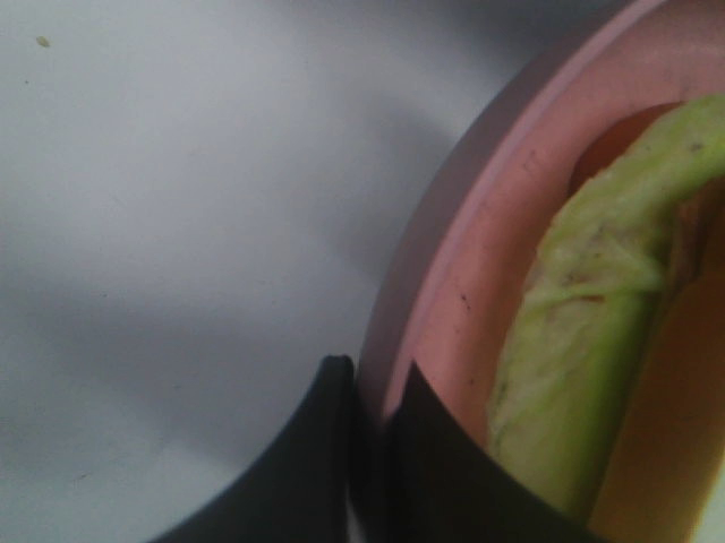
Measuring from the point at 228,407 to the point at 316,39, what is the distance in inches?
7.36

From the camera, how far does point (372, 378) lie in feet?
0.324

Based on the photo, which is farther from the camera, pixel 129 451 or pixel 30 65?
pixel 129 451

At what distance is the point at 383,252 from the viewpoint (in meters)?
0.314

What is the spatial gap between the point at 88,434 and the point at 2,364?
2.02 inches

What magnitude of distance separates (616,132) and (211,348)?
214 mm

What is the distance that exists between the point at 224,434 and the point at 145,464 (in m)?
0.039

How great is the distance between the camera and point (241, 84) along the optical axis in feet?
0.807

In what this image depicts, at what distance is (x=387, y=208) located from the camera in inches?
12.08

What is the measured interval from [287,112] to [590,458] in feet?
0.641

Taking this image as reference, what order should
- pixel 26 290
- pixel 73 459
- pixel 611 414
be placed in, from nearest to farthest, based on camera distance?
pixel 611 414, pixel 26 290, pixel 73 459

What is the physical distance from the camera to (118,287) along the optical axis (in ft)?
0.808

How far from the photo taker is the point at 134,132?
0.230 m

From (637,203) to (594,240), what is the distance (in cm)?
1.1

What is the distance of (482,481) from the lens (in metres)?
0.073

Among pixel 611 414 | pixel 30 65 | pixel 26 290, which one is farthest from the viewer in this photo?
pixel 26 290

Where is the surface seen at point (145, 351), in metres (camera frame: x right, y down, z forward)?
(-0.099, 0.046, 0.261)

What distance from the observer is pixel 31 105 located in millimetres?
210

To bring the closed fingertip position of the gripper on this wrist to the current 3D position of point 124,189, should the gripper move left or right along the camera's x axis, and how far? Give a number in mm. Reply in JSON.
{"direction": "left", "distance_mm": 98}

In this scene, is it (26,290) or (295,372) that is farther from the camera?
(295,372)

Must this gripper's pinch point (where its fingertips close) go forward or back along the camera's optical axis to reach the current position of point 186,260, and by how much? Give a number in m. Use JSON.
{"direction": "forward", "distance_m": 0.137}

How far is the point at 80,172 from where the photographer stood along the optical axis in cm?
22.5

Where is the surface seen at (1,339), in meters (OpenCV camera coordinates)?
(-0.144, 0.036, 0.229)

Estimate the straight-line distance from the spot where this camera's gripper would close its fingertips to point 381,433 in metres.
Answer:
0.026

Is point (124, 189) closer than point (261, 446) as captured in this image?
Yes

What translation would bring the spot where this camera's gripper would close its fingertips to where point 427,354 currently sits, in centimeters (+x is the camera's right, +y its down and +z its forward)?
(1.4, -0.8, 0.5)

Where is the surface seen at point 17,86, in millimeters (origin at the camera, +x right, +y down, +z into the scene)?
(-124, -59, 206)
